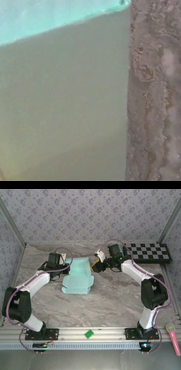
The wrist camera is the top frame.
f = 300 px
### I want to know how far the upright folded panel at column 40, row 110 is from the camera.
That's 7.6 cm.

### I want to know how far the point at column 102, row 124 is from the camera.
That's 9.1 cm.

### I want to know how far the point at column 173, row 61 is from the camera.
That's 29.9 cm.

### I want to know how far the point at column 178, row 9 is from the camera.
That's 32.9 cm.

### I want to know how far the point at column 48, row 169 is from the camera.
That's 9.1 cm.

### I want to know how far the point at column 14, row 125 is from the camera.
That's 7.4 cm.

